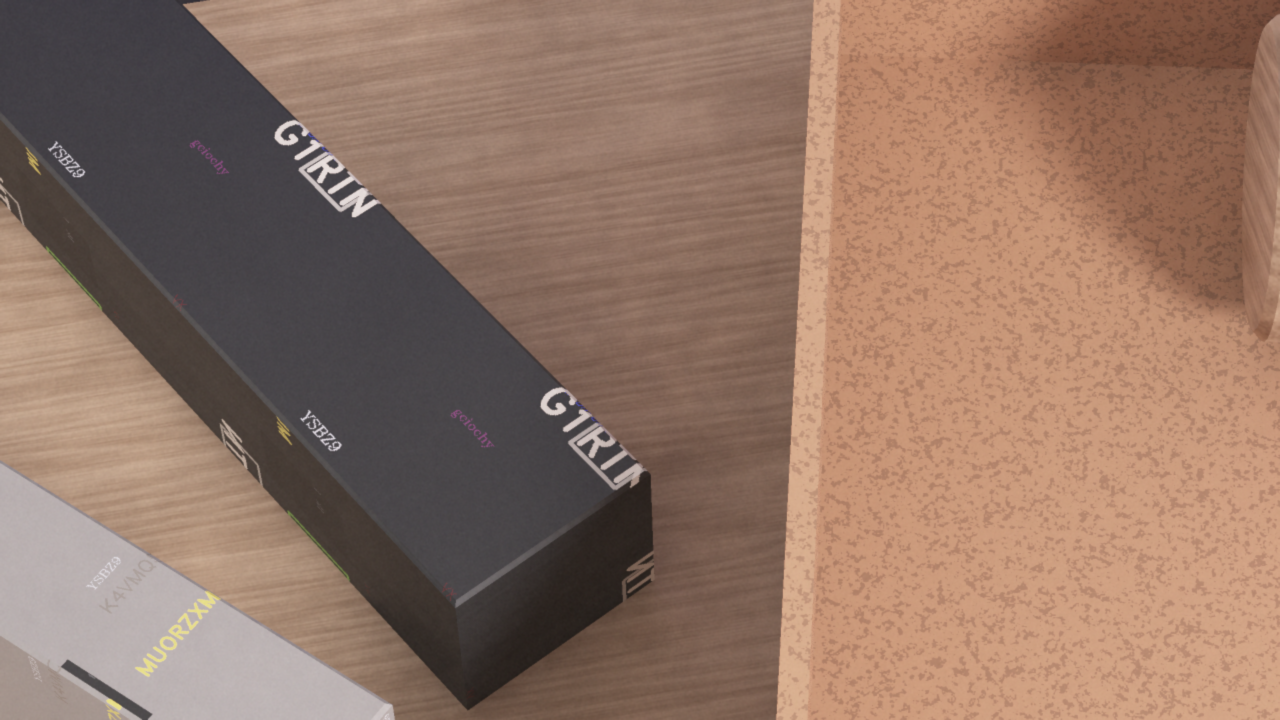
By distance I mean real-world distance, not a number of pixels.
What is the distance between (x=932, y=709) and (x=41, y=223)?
20.4cm

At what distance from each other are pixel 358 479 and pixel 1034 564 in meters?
0.128

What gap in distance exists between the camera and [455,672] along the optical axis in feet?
2.116

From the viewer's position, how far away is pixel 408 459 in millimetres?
641

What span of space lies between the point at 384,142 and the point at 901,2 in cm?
10.9

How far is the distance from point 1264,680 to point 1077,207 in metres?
0.113

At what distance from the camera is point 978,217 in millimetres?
714

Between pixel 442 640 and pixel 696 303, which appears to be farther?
pixel 696 303

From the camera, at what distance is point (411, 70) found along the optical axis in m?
0.744

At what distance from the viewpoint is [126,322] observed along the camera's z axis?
697 millimetres

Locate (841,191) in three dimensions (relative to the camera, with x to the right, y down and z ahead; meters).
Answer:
(0.041, -0.034, 0.718)

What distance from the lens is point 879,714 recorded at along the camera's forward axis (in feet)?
2.123

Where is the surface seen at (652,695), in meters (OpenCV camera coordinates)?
(0.002, 0.061, 0.654)

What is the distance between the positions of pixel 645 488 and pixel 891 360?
0.244ft

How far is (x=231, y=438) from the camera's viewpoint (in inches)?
26.82

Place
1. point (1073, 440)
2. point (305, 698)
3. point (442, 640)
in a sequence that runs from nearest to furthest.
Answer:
1. point (305, 698)
2. point (442, 640)
3. point (1073, 440)

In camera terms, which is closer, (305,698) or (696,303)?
(305,698)

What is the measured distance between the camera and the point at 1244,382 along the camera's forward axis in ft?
2.259

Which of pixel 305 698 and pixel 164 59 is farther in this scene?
pixel 164 59

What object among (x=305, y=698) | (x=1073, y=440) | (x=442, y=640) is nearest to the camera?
(x=305, y=698)

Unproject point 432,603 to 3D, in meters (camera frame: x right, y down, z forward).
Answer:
(-0.037, 0.043, 0.633)

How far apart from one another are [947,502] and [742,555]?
40 mm

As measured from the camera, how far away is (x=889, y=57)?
73.9 cm
